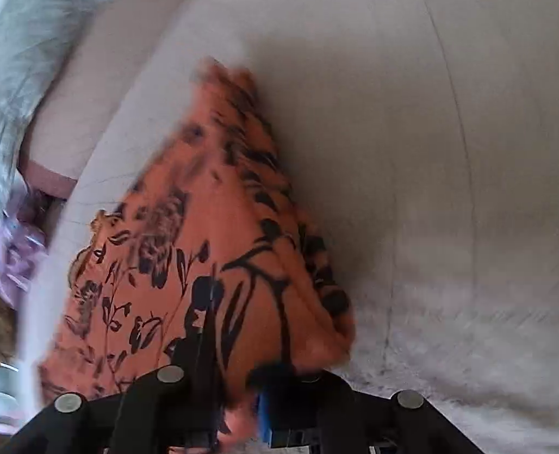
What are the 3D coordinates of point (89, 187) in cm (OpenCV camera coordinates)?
(-31.8, -6.7, 49.6)

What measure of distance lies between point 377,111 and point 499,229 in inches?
3.30

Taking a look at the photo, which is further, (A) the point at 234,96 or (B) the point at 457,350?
(A) the point at 234,96

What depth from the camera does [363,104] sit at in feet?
0.538

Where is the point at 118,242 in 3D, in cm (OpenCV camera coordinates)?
(-15.2, 1.5, 29.2)

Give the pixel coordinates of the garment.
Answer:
[185,229]

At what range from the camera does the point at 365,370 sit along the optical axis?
0.414 feet

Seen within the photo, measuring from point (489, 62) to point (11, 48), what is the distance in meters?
0.695

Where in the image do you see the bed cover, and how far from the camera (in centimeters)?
[473,163], 11.8 centimeters

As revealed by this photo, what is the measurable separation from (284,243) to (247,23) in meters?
0.256

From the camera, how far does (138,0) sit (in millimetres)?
455

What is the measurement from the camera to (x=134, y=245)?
26.3 cm

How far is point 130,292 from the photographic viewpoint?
0.238m

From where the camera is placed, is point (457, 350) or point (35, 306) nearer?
point (457, 350)

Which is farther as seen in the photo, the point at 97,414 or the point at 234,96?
the point at 234,96

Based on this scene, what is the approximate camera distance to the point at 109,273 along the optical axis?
285 millimetres

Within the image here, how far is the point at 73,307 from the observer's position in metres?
0.337

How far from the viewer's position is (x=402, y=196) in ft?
0.451

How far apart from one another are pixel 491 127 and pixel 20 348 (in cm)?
102.5
